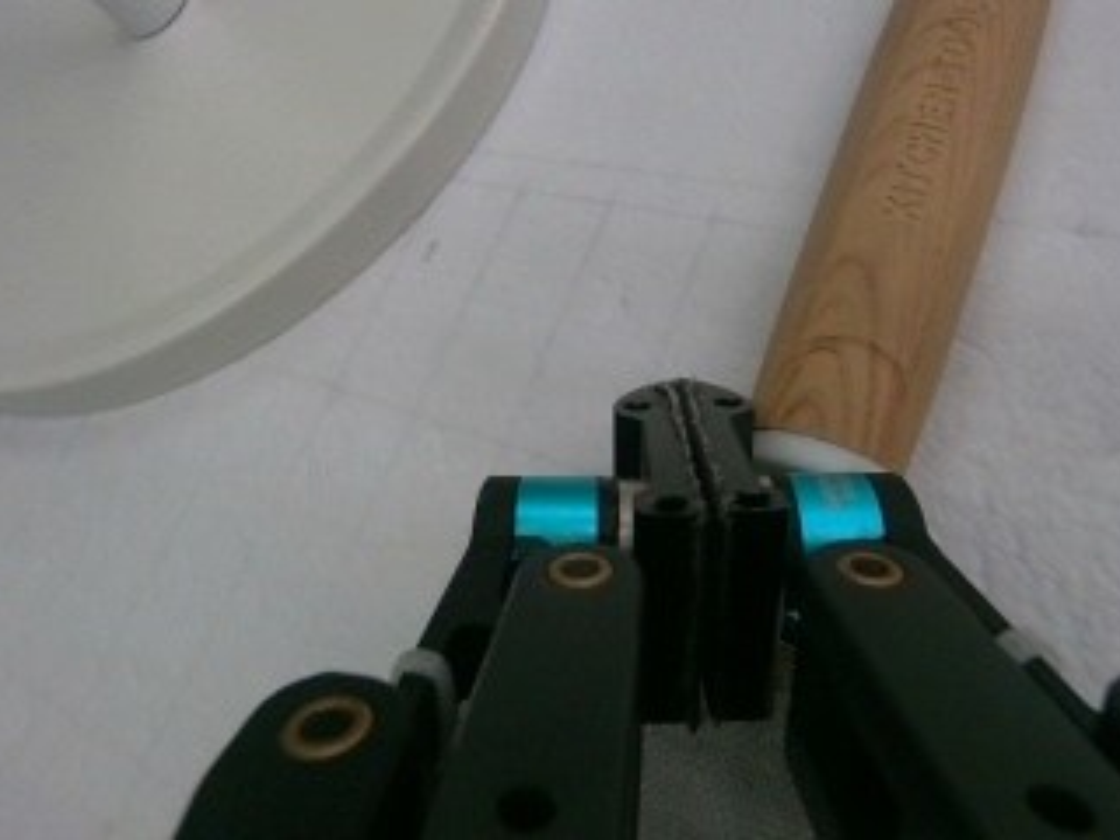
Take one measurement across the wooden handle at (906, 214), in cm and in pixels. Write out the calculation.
Physical size ≈ 2.3 cm
Edges: (824, 187), (980, 239)
Size in pixels = √((980 − 824)² + (239 − 187)²) = 164 px
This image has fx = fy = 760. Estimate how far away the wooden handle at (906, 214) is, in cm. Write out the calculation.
Distance from the camera = focal length × physical size / size in pixels = 760 × 2.3 / 164 = 10.7 cm
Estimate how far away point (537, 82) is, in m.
0.15
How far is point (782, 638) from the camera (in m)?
0.08
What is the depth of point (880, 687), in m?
0.06
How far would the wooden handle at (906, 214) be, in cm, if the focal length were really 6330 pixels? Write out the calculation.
Distance from the camera = focal length × physical size / size in pixels = 6330 × 2.3 / 164 = 88.8 cm
